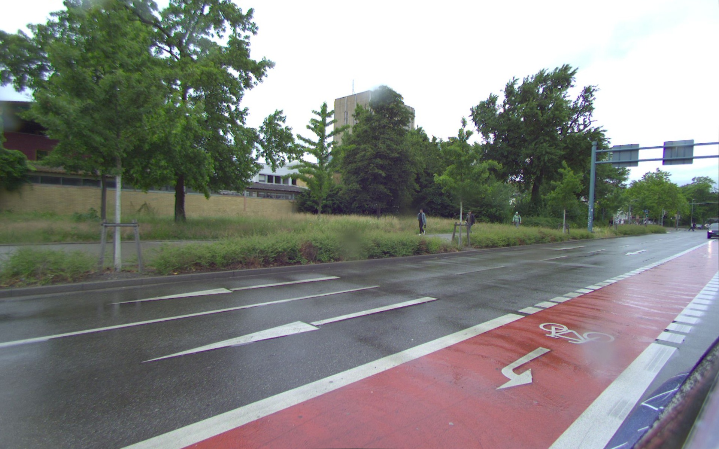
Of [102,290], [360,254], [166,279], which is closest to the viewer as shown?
[102,290]

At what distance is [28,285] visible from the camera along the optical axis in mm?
6954

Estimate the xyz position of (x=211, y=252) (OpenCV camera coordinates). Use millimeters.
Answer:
(-3650, 783, 9459)

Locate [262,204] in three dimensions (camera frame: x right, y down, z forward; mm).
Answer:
(-8309, -1341, 33443)

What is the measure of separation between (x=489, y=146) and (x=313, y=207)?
2174cm

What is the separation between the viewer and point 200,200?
29.2 m

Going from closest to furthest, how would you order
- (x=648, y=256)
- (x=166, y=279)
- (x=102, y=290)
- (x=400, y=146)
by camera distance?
1. (x=102, y=290)
2. (x=166, y=279)
3. (x=648, y=256)
4. (x=400, y=146)

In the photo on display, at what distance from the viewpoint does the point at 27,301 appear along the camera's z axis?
6148 mm

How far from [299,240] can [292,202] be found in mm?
24637

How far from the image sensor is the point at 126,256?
30.0ft

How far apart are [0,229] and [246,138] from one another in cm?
1156

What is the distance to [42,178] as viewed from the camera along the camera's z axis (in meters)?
22.0

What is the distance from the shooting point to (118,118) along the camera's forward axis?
826 centimetres

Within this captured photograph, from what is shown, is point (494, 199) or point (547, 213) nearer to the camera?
point (494, 199)

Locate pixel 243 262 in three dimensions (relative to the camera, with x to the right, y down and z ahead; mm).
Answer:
(-2963, 1085, 9906)

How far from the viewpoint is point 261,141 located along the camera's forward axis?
21633mm

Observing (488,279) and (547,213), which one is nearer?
(488,279)

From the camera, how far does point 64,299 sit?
22.1ft

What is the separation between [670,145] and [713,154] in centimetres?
249

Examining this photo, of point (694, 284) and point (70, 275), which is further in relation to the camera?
point (694, 284)

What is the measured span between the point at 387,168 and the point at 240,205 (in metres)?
12.9

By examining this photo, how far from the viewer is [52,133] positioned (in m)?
7.87

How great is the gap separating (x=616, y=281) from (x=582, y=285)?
1398 mm
